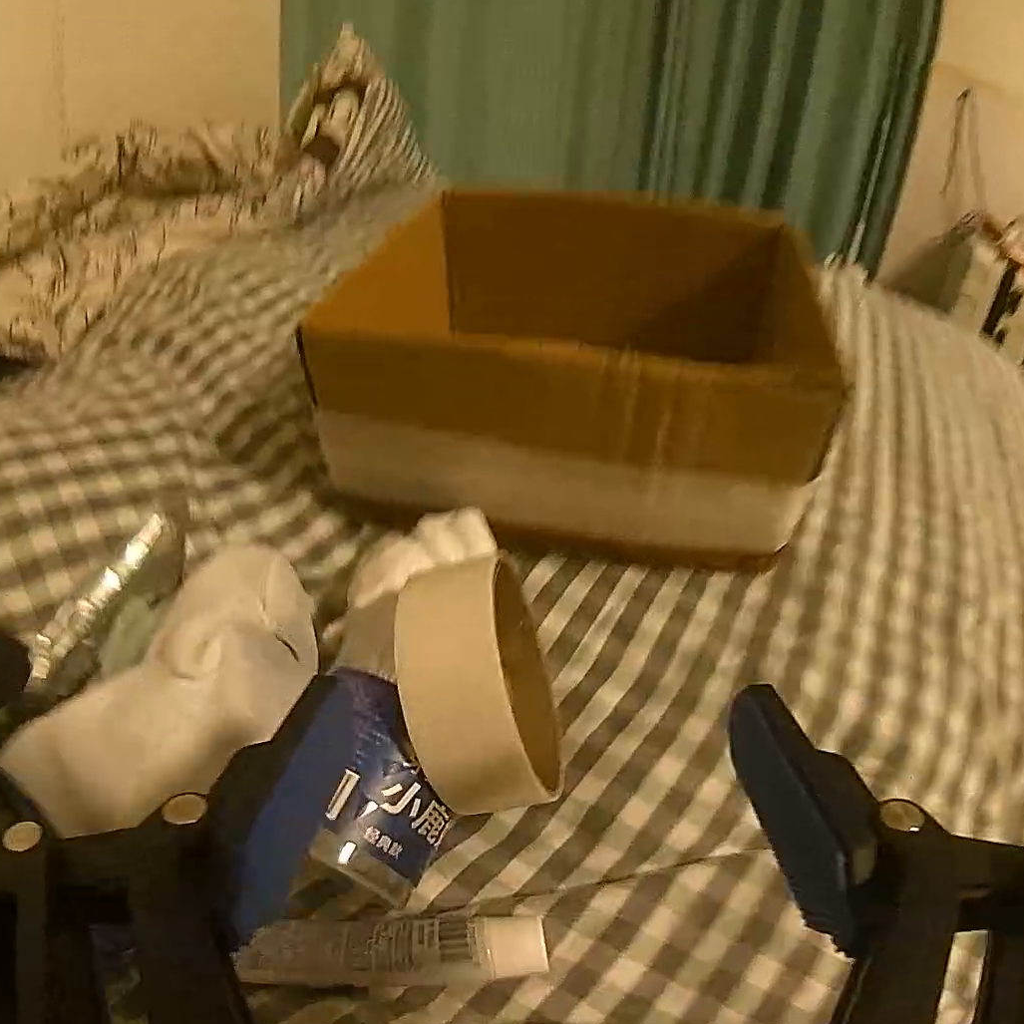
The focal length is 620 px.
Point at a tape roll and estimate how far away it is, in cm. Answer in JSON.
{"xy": [474, 683], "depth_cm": 15.8}
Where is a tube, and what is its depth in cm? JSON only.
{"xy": [396, 942], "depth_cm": 14.4}
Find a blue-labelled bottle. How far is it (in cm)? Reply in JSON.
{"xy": [385, 813], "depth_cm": 15.2}
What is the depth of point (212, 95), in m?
0.558
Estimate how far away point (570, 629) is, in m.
0.253
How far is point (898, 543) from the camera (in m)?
0.279
